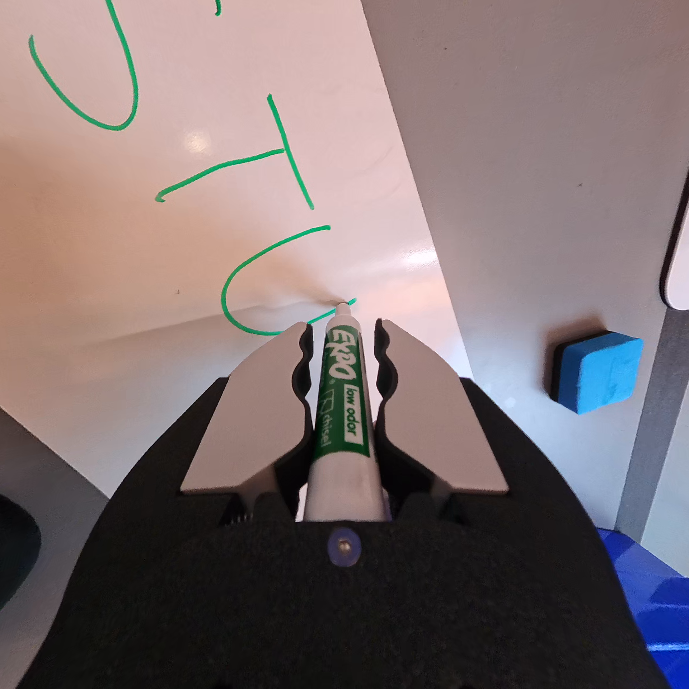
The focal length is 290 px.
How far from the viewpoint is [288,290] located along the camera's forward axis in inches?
6.02

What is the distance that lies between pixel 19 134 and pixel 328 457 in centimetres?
16.6

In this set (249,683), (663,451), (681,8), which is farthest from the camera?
(663,451)

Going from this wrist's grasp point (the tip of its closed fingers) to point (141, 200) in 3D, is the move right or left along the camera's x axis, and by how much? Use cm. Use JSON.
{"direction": "left", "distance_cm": 8.8}

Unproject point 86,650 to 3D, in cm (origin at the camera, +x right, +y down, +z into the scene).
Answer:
(-3.5, 4.2, 3.9)

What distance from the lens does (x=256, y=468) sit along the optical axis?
0.217 ft

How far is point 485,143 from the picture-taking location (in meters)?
0.152

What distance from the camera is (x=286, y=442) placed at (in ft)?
0.237

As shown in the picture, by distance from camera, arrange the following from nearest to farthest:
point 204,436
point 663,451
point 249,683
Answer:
point 249,683
point 204,436
point 663,451

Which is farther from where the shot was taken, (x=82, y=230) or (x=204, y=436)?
(x=82, y=230)

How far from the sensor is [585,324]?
209 millimetres

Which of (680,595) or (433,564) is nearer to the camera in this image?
(433,564)

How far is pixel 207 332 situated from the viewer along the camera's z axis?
0.493 feet

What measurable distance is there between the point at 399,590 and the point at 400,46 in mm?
193

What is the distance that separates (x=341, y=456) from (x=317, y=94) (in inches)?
5.92

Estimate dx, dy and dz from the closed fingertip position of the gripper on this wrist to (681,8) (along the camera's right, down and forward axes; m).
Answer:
(0.178, -0.169, 0.008)

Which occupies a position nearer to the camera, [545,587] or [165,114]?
[545,587]

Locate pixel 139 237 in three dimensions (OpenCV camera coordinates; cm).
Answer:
(-9.2, -4.8, 13.0)

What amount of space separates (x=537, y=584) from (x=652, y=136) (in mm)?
257

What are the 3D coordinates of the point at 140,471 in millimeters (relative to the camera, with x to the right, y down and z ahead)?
(-46, 29, 65)

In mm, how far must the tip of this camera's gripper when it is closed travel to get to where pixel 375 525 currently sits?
101

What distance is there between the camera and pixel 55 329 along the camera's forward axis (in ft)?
0.438

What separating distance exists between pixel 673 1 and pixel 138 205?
0.288 metres

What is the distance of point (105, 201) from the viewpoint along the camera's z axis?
0.123m

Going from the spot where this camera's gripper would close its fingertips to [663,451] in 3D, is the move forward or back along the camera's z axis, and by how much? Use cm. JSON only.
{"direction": "forward", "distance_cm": 14.3}

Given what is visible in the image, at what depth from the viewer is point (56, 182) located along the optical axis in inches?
4.62

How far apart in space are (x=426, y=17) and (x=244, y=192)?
0.112 meters
